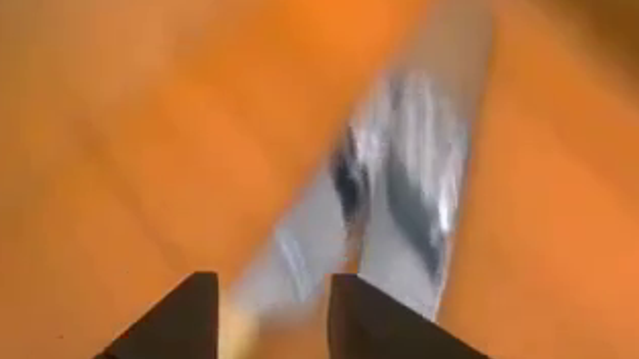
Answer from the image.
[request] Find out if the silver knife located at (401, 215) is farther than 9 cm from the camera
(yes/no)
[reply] Yes
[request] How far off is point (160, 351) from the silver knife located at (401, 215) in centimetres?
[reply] 9.6 cm
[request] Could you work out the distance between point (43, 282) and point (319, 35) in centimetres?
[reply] 9.5 cm
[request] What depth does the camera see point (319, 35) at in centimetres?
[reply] 17.9 cm
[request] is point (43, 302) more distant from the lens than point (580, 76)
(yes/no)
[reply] No
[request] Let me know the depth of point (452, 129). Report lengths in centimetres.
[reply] 17.0 cm
